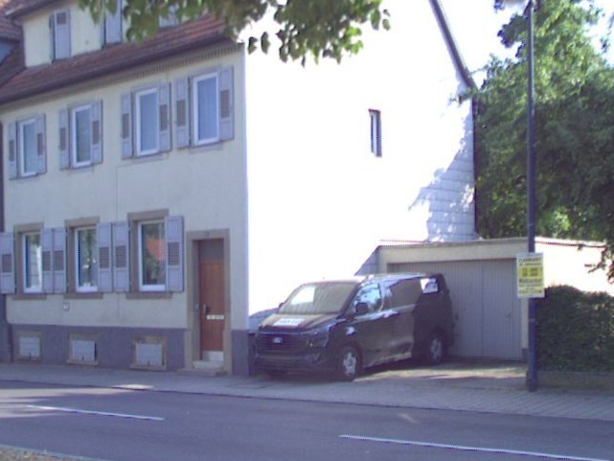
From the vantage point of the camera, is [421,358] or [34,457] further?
[421,358]

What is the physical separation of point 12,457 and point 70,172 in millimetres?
15995

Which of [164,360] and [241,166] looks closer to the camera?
[241,166]

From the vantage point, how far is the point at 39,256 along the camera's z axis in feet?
84.6

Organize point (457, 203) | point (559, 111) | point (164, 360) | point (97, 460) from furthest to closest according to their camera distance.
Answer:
point (457, 203) → point (164, 360) → point (559, 111) → point (97, 460)

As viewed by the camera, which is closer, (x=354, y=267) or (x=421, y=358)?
(x=421, y=358)

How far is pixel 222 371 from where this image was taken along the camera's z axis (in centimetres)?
1990

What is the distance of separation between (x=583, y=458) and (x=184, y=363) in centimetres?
1254

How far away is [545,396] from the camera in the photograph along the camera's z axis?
49.5 feet

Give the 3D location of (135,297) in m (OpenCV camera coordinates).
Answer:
(-3.98, 1.51, 21.83)

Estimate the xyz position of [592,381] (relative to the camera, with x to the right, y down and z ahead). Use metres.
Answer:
(4.41, 2.31, 15.18)

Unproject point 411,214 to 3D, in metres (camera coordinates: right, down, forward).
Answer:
(2.53, -0.37, 24.08)

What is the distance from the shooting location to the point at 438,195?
988 inches

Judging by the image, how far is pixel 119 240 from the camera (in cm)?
2233

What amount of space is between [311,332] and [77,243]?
8611 millimetres

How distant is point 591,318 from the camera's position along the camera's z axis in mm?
15265

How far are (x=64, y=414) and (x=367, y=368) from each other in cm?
666

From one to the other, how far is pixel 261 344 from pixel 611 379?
640 centimetres

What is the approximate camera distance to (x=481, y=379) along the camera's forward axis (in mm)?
18070

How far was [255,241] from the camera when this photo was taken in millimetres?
19829

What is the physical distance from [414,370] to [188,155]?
6612mm

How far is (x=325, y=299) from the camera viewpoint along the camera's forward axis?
65.9ft

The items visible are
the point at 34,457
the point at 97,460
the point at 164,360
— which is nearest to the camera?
the point at 34,457
